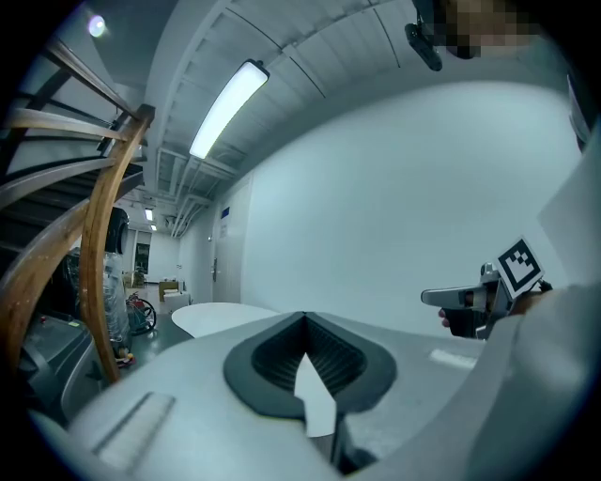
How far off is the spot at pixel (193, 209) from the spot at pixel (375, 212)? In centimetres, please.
Straight line: 333.6 centimetres.
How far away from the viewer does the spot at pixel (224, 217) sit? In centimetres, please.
170.1 centimetres from the camera.
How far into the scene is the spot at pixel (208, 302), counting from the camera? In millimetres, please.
The spot at pixel (208, 302) sits about 1835 millimetres away.
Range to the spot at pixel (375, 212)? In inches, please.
Somewhere near 23.7 inches.
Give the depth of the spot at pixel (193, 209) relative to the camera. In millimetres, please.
Around 2558 millimetres.
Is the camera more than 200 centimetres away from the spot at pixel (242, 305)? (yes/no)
no
